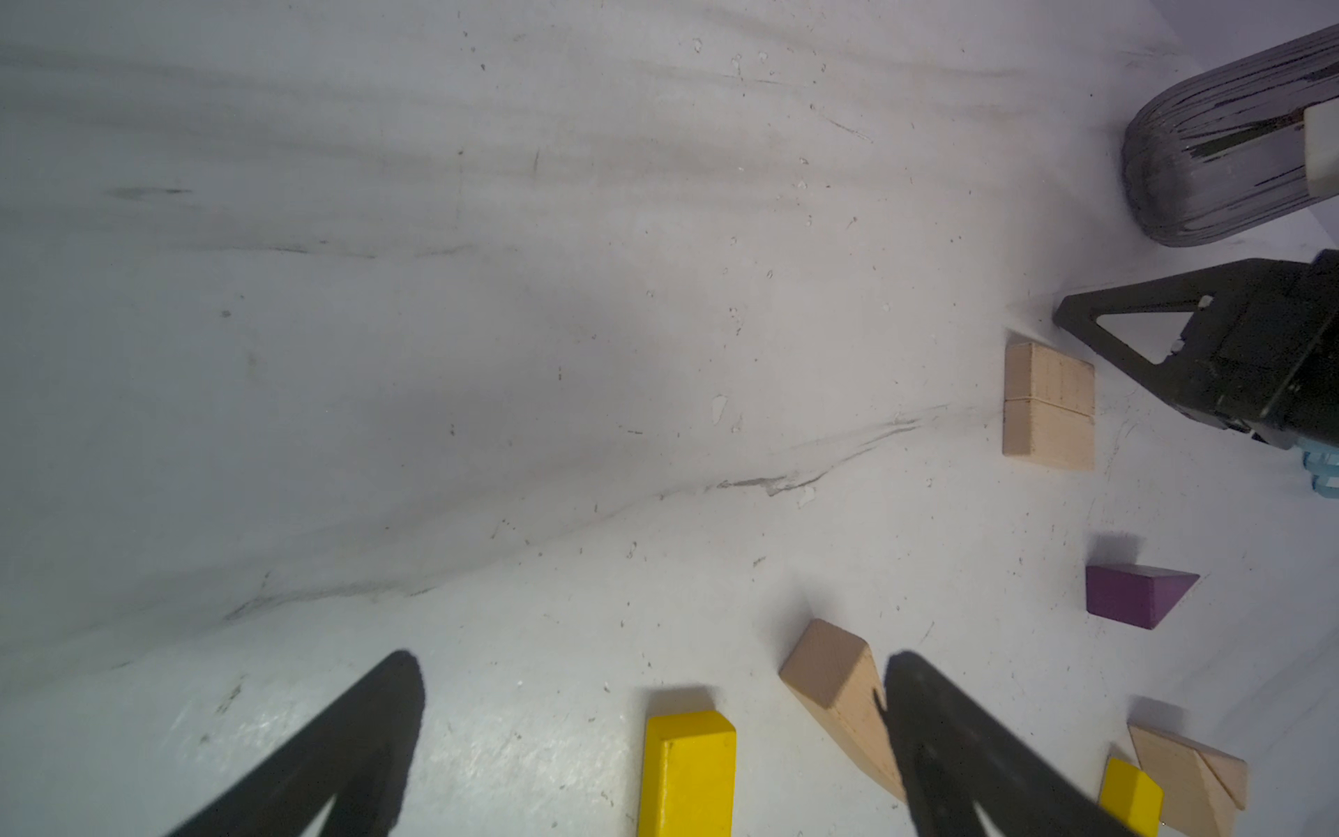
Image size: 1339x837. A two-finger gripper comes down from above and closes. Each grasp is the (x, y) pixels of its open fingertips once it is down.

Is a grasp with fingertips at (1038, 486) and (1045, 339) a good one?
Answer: Yes

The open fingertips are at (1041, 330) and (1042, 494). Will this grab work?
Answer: Yes

